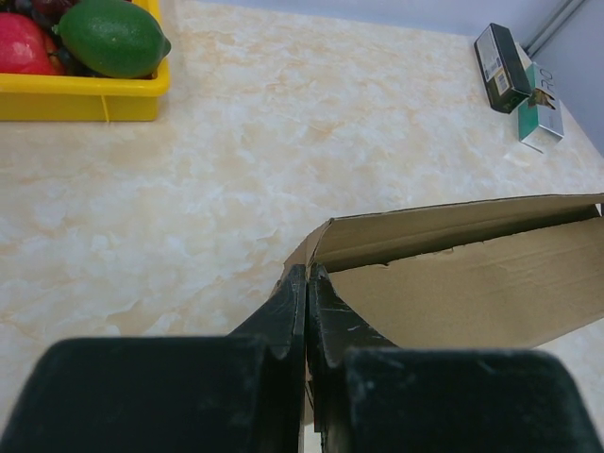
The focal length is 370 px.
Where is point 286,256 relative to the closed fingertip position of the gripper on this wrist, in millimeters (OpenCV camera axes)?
(-22, 11, 229)

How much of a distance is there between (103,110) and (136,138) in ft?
0.131

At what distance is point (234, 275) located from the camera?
1.159 feet

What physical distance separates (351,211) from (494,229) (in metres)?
0.213

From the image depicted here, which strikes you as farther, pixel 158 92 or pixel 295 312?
pixel 158 92

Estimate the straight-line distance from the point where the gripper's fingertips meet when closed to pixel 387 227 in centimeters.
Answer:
5.4

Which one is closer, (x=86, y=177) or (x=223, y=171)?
(x=86, y=177)

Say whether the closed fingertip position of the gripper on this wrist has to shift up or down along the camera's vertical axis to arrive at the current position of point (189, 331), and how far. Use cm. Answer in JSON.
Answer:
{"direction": "down", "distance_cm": 7.1}

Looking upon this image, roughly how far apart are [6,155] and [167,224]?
163 millimetres

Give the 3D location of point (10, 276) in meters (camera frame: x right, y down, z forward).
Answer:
(-0.242, 0.041, 0.297)

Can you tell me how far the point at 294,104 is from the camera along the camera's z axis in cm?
49.2

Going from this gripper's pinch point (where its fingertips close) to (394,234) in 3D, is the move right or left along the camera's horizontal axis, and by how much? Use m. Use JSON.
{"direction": "right", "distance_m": 0.043}

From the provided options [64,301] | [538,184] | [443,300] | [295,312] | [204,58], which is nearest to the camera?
[295,312]

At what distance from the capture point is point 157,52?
13.45 inches

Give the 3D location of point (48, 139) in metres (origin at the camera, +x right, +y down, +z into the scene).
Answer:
(-0.259, -0.088, 0.365)

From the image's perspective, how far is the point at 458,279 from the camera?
203 mm

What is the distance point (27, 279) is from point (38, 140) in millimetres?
148

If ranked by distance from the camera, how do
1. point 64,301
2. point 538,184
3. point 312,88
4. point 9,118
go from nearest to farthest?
point 64,301
point 9,118
point 312,88
point 538,184

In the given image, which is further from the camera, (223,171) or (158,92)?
(223,171)

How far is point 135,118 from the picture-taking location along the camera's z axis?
398mm

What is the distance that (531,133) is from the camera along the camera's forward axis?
0.585m

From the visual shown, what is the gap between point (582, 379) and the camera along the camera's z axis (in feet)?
1.351

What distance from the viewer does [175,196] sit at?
375mm

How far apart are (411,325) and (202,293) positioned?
0.702 ft

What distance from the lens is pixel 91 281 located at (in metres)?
0.314

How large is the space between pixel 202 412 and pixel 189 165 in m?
0.394

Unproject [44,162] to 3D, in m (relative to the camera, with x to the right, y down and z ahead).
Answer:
(-0.253, -0.062, 0.352)
